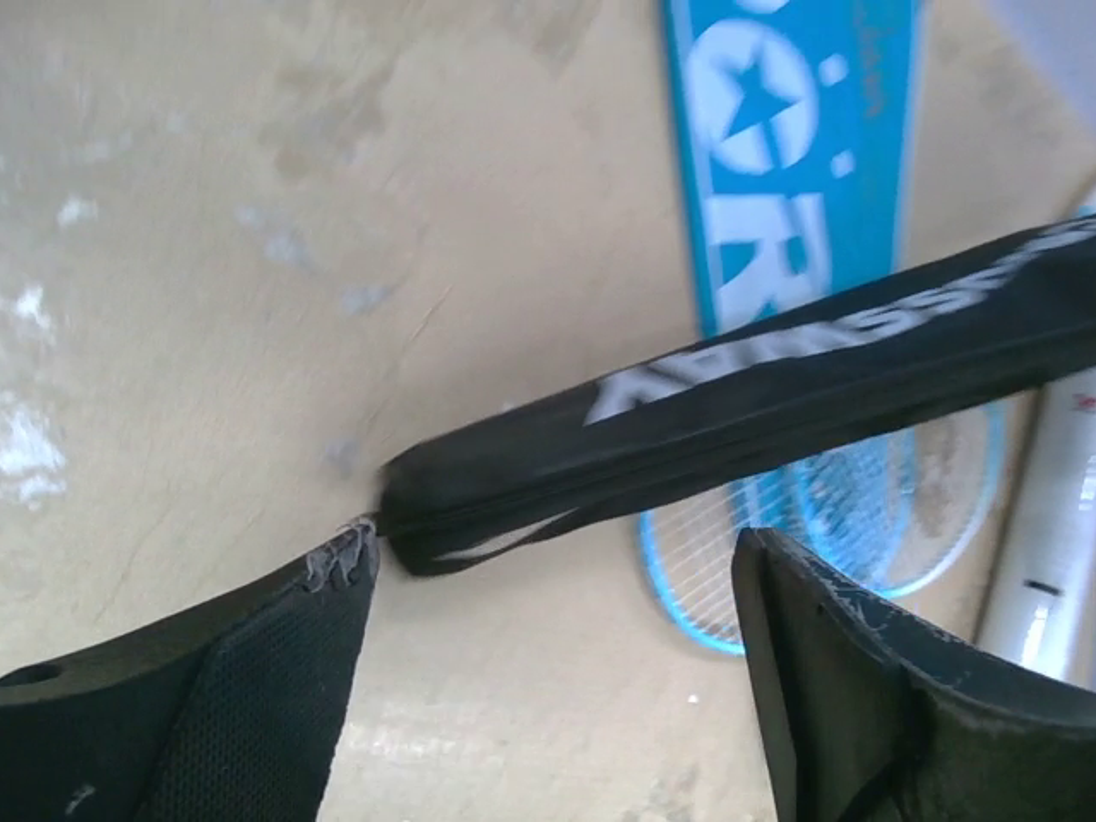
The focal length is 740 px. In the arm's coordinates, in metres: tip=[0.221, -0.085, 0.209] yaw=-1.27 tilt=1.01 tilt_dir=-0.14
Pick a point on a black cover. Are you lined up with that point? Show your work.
Black cover: at (1086, 290)
Going straight down, the gripper lands at: (324, 492)
Offset right in the picture: about 0.309 m
Offset up in the picture: about 0.097 m
Picture right, in the arm's axes = (cos(yaw), sin(yaw)) = (cos(-1.27), sin(-1.27)) = (0.296, -0.955)
Picture up, in the arm's axes = (-sin(yaw), cos(yaw)) = (0.955, 0.296)
Move = offset right * picture right + offset up * picture up = 0.309 * (0.296, -0.955) + 0.097 * (0.955, 0.296) = (0.184, -0.266) m
New position = tip + move = (0.221, -0.085) + (0.184, -0.266) = (0.405, -0.351) m
Length of the move = sqrt(0.184^2 + (-0.266)^2) = 0.323 m
Lined up (within 0.02 m)? 0.323 >= 0.02, so no
